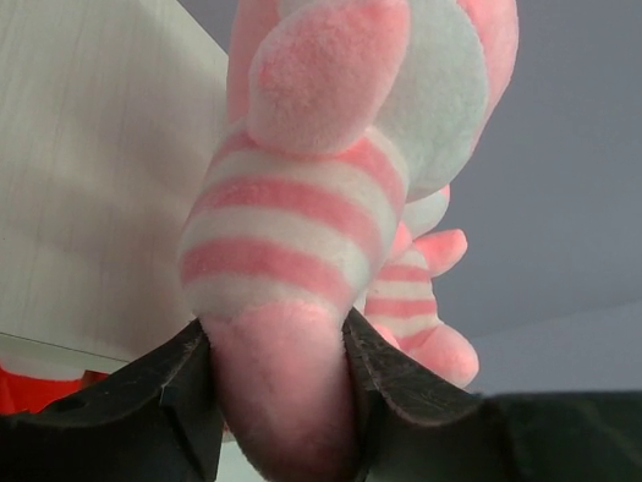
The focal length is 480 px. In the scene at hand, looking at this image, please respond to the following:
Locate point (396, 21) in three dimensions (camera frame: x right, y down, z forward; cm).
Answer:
(1.9, -5.6, 12.5)

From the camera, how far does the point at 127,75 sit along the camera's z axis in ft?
0.652

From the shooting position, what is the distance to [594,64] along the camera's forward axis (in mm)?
435

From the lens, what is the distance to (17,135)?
0.144 metres

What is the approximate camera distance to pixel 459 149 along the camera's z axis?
0.155m

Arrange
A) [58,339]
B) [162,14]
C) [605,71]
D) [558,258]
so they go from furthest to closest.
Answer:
[558,258], [605,71], [162,14], [58,339]

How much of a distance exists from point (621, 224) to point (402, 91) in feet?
2.129

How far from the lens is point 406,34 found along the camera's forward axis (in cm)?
12.9

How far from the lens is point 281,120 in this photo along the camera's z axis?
12.5cm

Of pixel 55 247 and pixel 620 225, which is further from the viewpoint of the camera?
pixel 620 225

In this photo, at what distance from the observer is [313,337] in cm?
11.1

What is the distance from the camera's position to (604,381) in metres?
0.850

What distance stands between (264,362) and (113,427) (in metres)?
0.052

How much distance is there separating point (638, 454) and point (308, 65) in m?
0.109

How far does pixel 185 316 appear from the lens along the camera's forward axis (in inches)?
7.39

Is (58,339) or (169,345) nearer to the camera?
(169,345)

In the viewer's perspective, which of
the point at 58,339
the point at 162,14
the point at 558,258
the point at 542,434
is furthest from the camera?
the point at 558,258

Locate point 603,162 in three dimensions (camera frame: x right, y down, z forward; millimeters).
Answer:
(316, -88, 548)

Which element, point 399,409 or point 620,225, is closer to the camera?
point 399,409

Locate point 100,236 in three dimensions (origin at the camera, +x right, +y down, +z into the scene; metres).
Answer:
(-0.076, -0.001, 0.161)

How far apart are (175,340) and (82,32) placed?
141mm
